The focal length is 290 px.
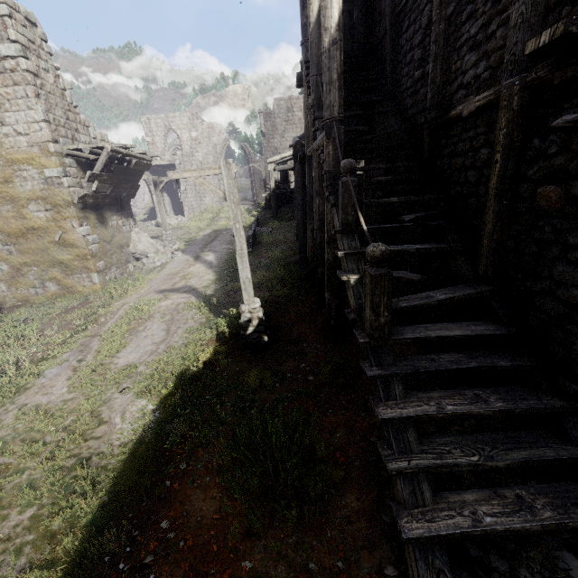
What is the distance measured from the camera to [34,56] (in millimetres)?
11414

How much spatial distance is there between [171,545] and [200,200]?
35964 mm

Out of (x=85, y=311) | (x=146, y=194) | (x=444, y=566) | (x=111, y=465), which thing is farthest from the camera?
(x=146, y=194)

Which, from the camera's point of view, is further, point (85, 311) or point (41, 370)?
point (85, 311)

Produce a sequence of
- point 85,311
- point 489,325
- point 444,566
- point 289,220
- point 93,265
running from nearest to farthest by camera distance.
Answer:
point 444,566
point 489,325
point 85,311
point 93,265
point 289,220

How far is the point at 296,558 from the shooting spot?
137 inches

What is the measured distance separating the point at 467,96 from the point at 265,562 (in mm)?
7458

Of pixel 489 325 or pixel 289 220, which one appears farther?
pixel 289 220

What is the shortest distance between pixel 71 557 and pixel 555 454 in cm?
598

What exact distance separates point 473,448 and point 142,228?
3249 centimetres

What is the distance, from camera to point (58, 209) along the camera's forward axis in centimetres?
1246

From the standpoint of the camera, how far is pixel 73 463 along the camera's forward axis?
495 centimetres

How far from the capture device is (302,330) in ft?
28.3

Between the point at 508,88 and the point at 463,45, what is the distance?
1.95 m

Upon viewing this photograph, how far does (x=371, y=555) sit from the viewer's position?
3.38m

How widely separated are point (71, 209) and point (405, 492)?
15.3m

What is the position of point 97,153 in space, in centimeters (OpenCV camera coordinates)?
(-870, -612, 1309)

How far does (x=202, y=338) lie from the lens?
8781mm

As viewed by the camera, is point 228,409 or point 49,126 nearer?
point 228,409

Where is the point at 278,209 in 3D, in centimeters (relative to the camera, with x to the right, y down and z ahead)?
(-108, -823, 3009)

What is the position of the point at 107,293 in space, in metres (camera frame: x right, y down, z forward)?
(-8.07, 0.22, 12.88)

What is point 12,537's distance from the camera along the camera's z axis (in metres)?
3.94

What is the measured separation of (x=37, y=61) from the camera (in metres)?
11.5
